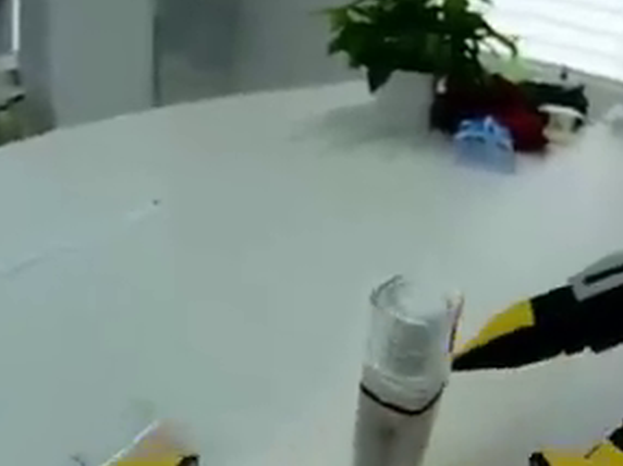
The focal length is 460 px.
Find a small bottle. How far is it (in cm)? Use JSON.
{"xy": [414, 319], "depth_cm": 15.2}
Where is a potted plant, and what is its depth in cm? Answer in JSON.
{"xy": [423, 31], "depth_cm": 78.8}
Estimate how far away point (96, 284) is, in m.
0.36
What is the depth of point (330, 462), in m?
0.23
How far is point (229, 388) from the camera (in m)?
0.27
